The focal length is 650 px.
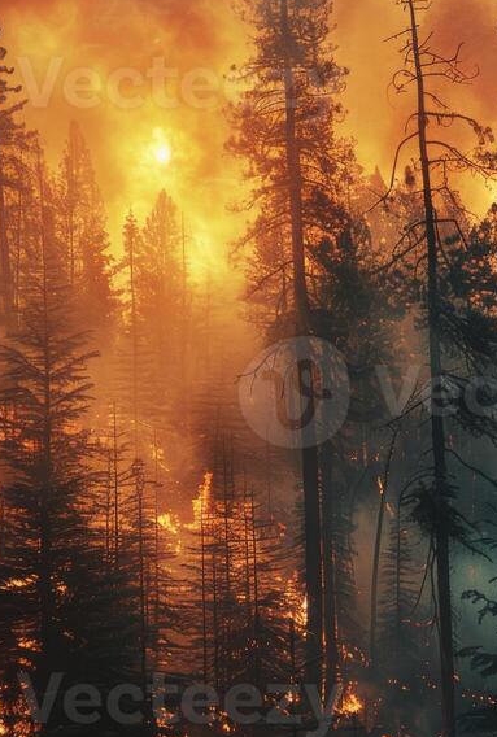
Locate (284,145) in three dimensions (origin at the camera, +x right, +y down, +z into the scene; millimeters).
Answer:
(1048, -6844, 20915)

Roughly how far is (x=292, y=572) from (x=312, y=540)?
20295 millimetres

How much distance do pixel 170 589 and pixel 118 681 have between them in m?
21.0

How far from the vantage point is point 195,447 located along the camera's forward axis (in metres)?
48.4

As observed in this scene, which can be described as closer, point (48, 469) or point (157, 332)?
point (48, 469)

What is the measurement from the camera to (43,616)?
13.8 metres

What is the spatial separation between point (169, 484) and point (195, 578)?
1007 cm

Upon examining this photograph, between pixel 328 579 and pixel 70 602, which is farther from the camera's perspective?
pixel 328 579

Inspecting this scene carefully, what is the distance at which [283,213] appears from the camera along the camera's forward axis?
20.8m

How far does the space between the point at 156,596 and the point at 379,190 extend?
6163 centimetres

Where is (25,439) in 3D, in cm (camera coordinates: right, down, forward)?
(-595, 189, 1676)

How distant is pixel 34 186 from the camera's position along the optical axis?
7528cm

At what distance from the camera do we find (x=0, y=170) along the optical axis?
1752 inches

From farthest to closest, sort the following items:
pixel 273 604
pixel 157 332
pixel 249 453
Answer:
pixel 157 332, pixel 249 453, pixel 273 604

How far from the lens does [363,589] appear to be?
47647 millimetres

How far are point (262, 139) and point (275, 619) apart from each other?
16.7m

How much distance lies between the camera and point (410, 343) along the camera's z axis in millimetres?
67610

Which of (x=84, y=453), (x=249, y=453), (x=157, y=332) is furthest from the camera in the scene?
(x=157, y=332)

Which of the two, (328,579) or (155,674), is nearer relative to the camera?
(155,674)

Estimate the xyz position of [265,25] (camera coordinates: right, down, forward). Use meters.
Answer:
(0.43, -10.57, 21.09)

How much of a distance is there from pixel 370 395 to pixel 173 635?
1629 cm

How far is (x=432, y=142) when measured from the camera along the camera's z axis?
15.3 metres

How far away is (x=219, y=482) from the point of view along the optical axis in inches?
1671
